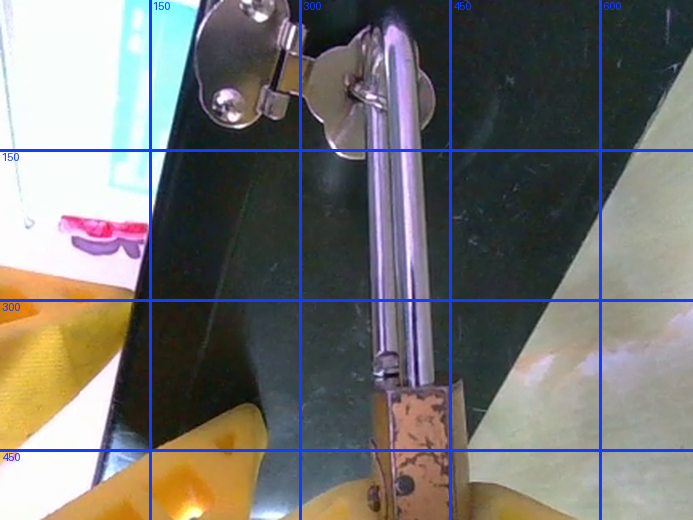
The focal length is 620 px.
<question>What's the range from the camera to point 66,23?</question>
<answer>Approximately 31.3 cm</answer>
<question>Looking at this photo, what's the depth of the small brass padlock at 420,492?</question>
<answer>Approximately 7.6 cm</answer>
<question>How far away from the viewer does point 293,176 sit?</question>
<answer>Approximately 11.0 cm</answer>
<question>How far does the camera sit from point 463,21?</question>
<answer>Approximately 9.9 cm</answer>
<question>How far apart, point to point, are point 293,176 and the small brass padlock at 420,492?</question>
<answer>Approximately 5.8 cm</answer>
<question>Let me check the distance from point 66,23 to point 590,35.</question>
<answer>Approximately 28.3 cm</answer>
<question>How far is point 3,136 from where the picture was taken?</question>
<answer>Approximately 37.7 cm</answer>
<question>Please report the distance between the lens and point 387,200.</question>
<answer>Approximately 9.2 cm</answer>
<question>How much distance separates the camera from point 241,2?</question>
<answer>Approximately 9.2 cm</answer>
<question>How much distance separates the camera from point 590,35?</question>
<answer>Approximately 10.2 cm</answer>
